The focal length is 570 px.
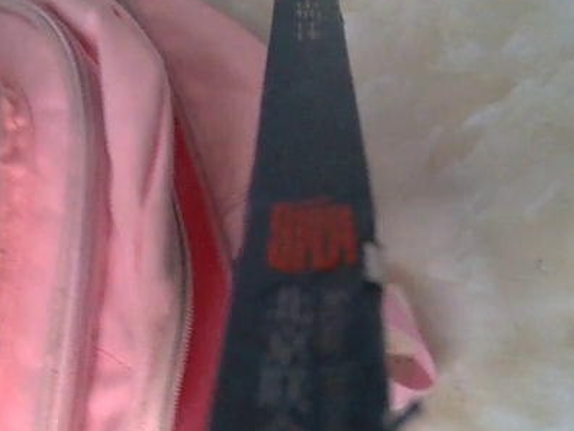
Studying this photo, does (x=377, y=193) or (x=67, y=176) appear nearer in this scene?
(x=67, y=176)

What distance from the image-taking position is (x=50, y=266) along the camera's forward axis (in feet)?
0.722

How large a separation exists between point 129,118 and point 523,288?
0.177 meters

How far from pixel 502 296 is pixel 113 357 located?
0.165 meters

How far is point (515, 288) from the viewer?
0.792 feet

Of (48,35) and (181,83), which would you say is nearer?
(48,35)

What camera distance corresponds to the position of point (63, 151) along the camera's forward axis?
0.223 meters

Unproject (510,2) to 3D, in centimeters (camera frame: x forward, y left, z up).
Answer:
(25.3, -9.8, 9.3)

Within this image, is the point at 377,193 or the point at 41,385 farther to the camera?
the point at 377,193

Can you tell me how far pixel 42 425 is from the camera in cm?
21.6

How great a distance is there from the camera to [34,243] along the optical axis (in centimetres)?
22.4

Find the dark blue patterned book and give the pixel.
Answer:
(312, 347)

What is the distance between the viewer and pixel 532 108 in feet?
0.803

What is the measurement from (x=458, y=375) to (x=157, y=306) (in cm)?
13.6

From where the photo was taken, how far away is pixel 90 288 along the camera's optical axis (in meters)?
0.218

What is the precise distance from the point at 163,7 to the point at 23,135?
0.372ft

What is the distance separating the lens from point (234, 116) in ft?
0.915

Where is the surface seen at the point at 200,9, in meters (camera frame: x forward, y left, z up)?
(0.301, 0.044, 0.106)
